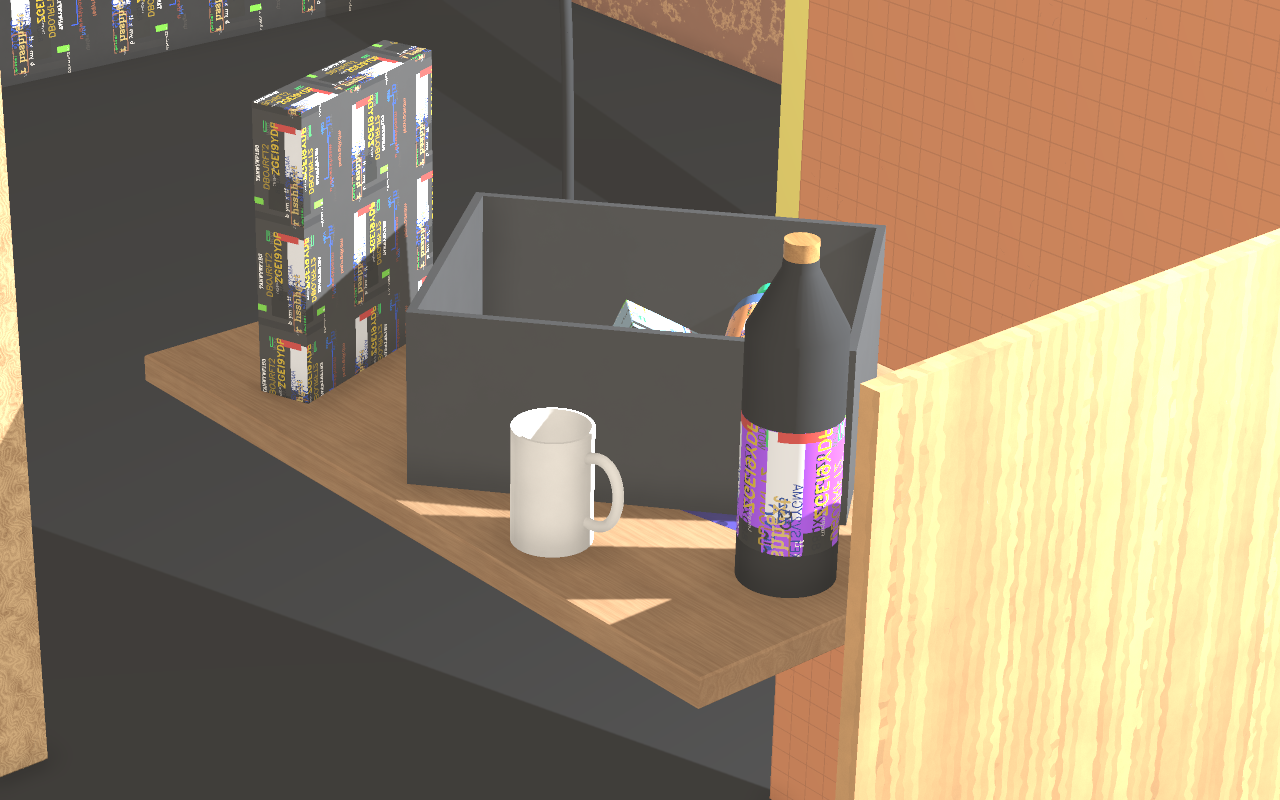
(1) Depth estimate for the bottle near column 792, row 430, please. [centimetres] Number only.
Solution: 251
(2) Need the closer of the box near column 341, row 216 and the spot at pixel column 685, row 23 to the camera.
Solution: box near column 341, row 216
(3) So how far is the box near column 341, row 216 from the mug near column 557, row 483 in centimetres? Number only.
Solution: 42
